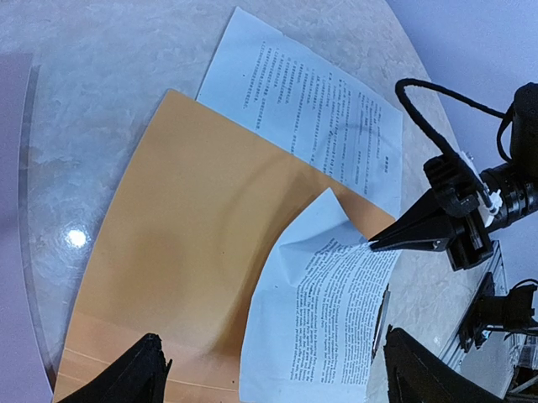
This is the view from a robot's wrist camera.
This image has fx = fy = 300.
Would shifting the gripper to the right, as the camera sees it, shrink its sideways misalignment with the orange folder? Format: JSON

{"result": "no"}

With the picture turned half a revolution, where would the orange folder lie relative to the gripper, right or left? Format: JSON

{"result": "right"}

